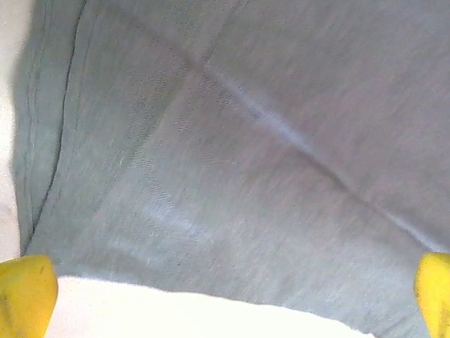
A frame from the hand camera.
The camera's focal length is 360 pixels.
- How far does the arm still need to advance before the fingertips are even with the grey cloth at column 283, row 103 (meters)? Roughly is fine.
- 0.11m
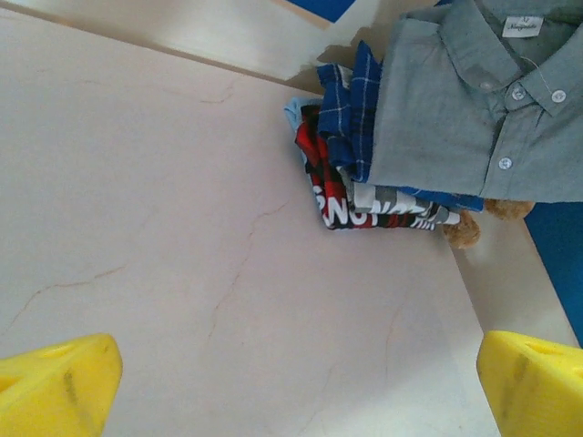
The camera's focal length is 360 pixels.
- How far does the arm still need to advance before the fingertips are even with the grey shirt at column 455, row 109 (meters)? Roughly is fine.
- 0.33m
